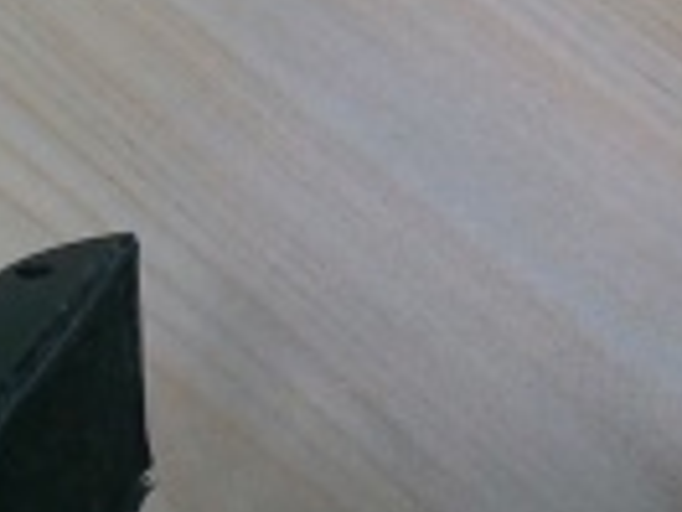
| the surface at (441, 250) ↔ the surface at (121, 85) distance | 4.6 centimetres |
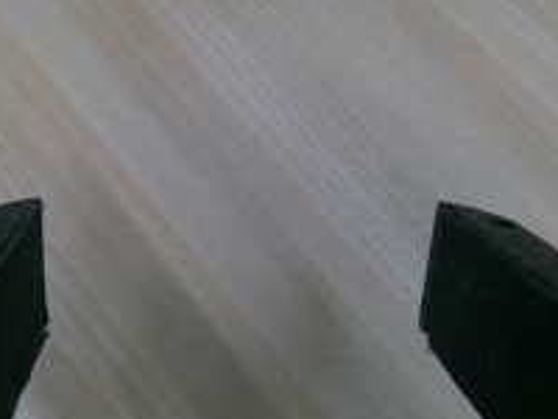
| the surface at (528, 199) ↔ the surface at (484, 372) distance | 7.2 centimetres |
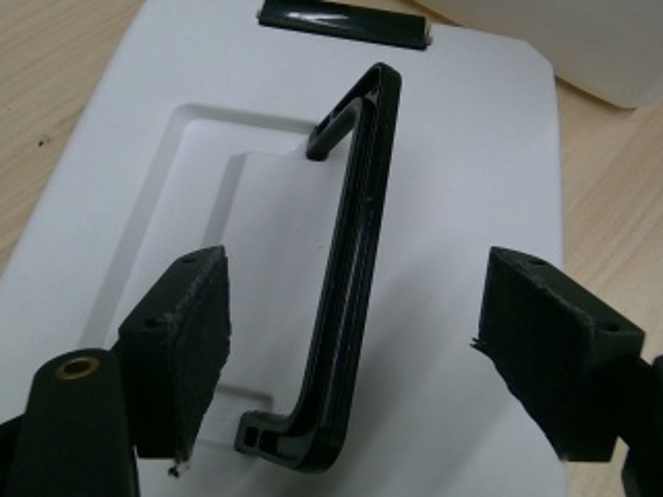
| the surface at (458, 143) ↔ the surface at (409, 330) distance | 7.4 centimetres |
